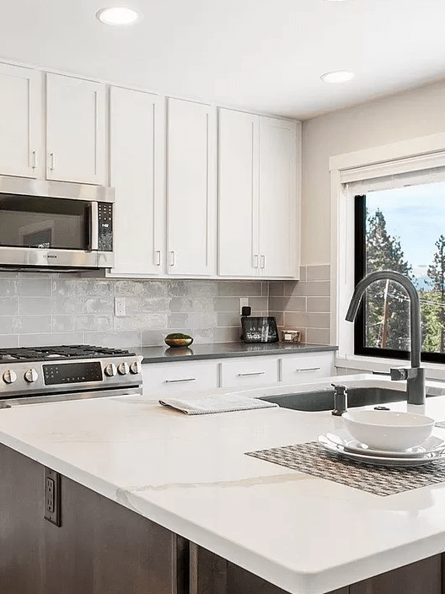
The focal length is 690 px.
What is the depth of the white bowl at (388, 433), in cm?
132.3
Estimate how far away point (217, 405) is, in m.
1.938
